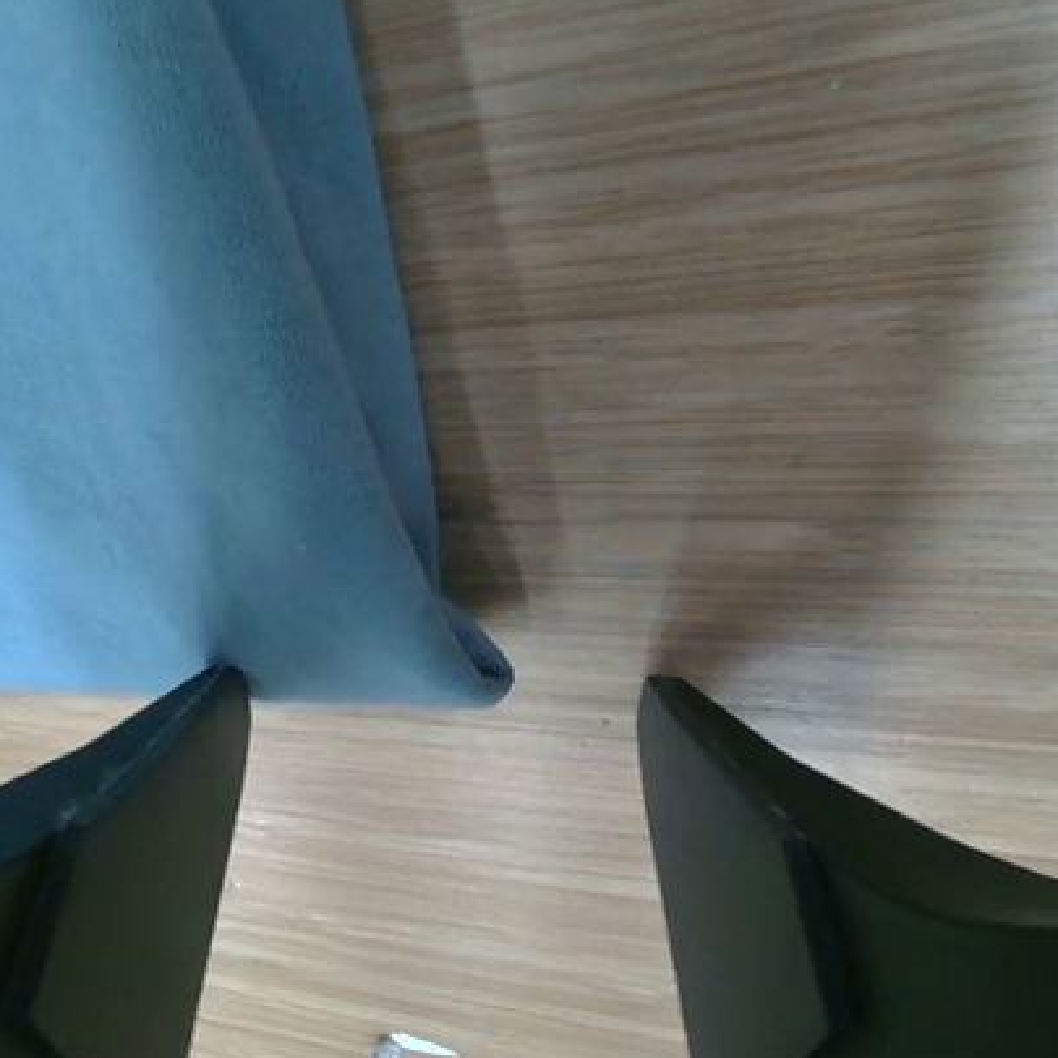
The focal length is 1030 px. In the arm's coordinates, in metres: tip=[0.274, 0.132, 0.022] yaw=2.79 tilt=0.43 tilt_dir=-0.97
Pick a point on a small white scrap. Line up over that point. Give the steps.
Small white scrap: pixel (390, 1046)
Where the gripper would land: (436, 691)
Error right in the picture ≈ -0.019 m
Error up in the picture ≈ -0.137 m
Picture right, in the arm's axes = (cos(yaw), sin(yaw)) = (cos(2.79), sin(2.79)) = (-0.939, 0.344)
Picture up, in the arm's axes = (-sin(yaw), cos(yaw)) = (-0.344, -0.939)
Move = error right × picture right + error up × picture up = -0.019 × (-0.939, 0.344) + (-0.137) × (-0.344, -0.939) = (0.065, 0.122) m
Goal = tip + move = (0.274, 0.132) + (0.065, 0.122) = (0.339, 0.254) m
Distance to move = √(0.065² + 0.122²) = 0.138 m
Lined up already (within 0.02 m)? 0.138 ≥ 0.02, so no
